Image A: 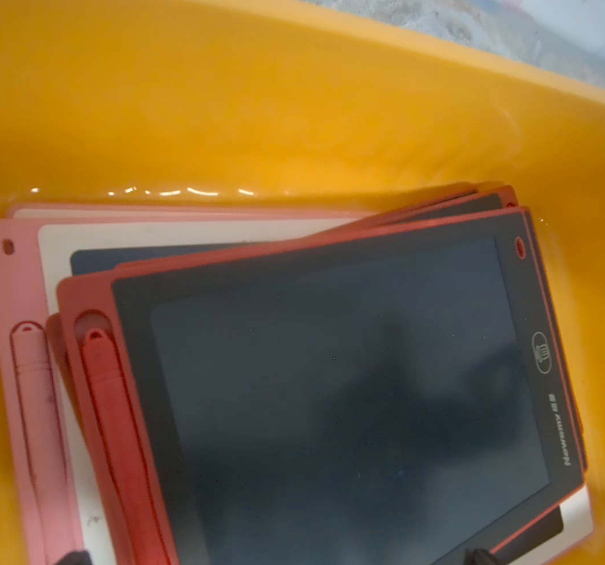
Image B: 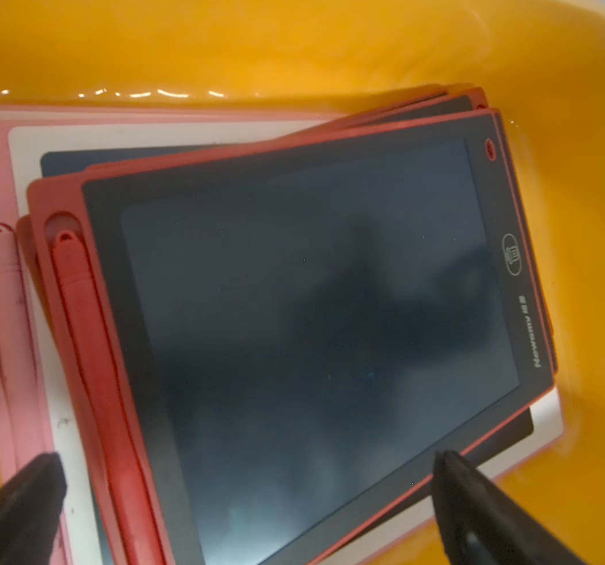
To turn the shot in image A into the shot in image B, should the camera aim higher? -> No
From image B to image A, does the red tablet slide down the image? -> Yes
